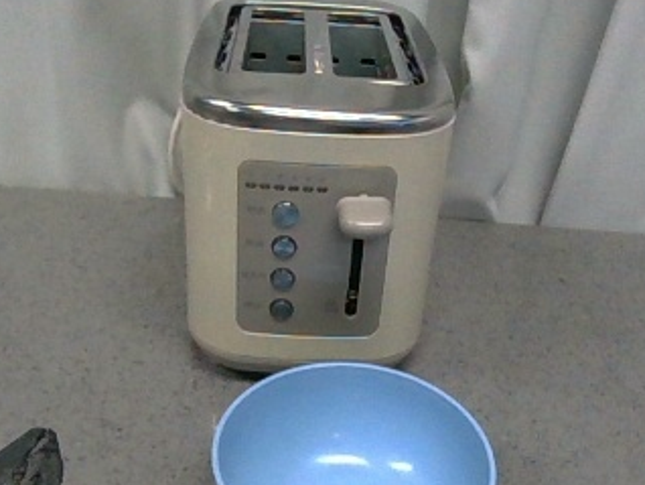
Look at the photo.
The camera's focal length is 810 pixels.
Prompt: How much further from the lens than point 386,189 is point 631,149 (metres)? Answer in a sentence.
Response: Relative to the camera, point 631,149 is deeper than point 386,189 by 0.244 m.

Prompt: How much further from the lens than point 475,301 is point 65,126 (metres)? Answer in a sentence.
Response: Relative to the camera, point 65,126 is deeper than point 475,301 by 0.095 m.

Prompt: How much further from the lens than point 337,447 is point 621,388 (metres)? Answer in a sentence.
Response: Relative to the camera, point 621,388 is deeper than point 337,447 by 0.091 m.

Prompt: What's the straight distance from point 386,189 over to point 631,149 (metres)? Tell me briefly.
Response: Straight-line distance, point 386,189 to point 631,149: 0.335 m.

